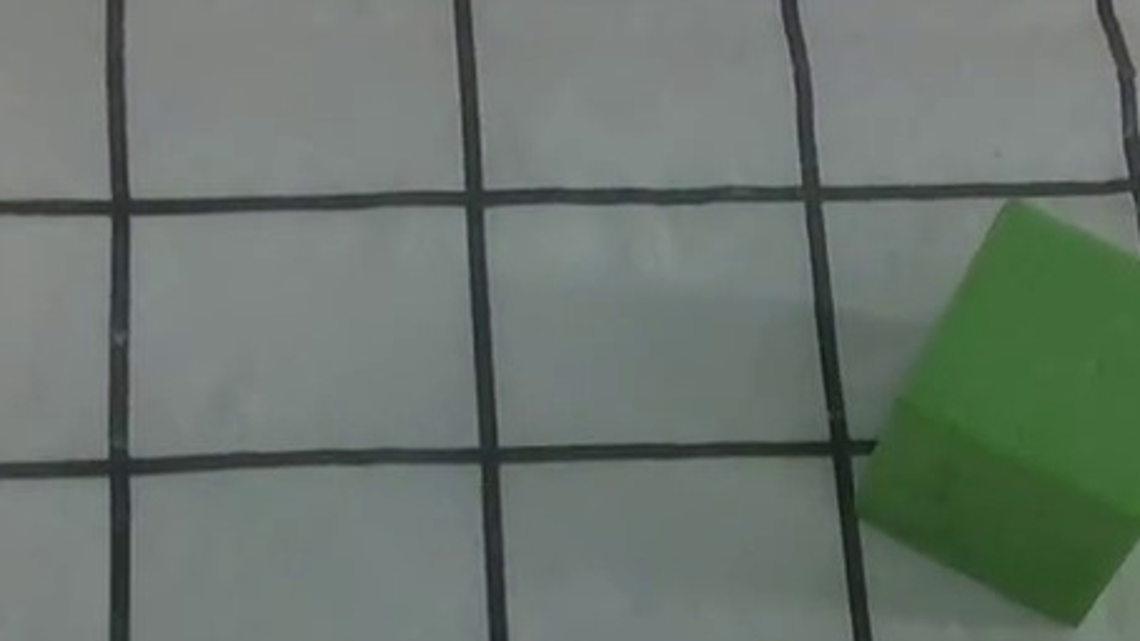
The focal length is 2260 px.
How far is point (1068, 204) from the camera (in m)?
0.330
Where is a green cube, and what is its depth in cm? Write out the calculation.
Position in the image: (1046, 414)
Opposite edges: (967, 573), (1130, 254)
Size in pixels = sqrt((1130 - 967)**2 + (573 - 254)**2) = 358 px
True size ~ 4.6 cm
Depth = focal length * true size / size in pixels = 2260 * 4.6 / 358 = 29.0 cm
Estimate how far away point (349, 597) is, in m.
0.297
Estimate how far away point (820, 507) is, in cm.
30.9
